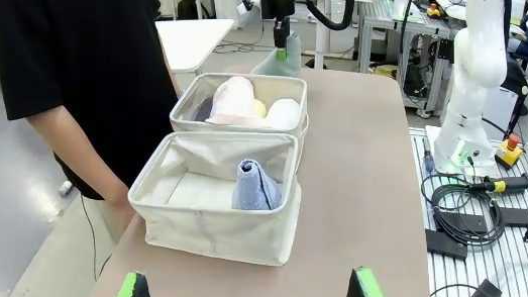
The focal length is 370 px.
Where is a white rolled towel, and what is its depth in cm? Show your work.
Pixel: (284, 113)
Edge pixels: (267, 114), (300, 114)
Span in the image = 300 − 267 = 33 px
Physical span ≈ 8.0 cm
Depth = focal length × physical span / span in the image = 370 × 8.0 / 33 = 89.7 cm
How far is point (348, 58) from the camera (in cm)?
313.9
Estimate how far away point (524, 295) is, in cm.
65.2
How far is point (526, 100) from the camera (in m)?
2.603
